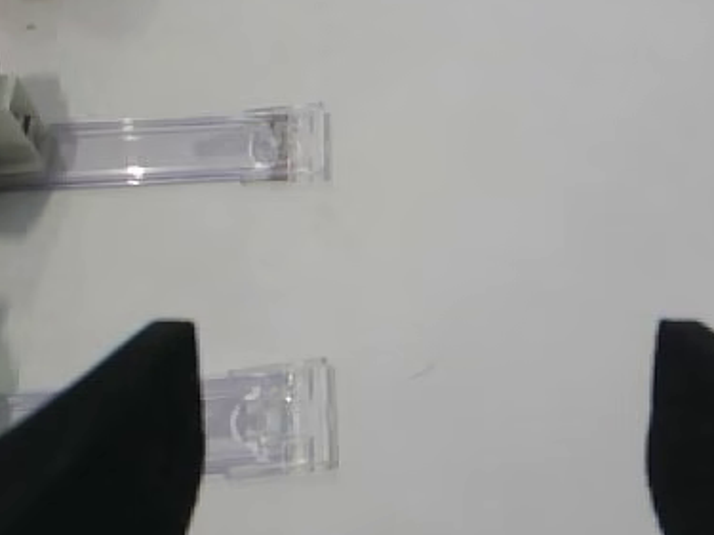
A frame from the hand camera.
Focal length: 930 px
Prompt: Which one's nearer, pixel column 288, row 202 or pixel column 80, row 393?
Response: Pixel column 80, row 393.

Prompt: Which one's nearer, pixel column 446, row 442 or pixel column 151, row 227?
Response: Pixel column 446, row 442.

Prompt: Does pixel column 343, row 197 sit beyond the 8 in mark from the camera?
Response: Yes.

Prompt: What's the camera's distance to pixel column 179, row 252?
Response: It's 15.0 in away.

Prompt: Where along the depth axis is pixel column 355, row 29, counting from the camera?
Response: The camera is 17.7 in from pixel column 355, row 29.

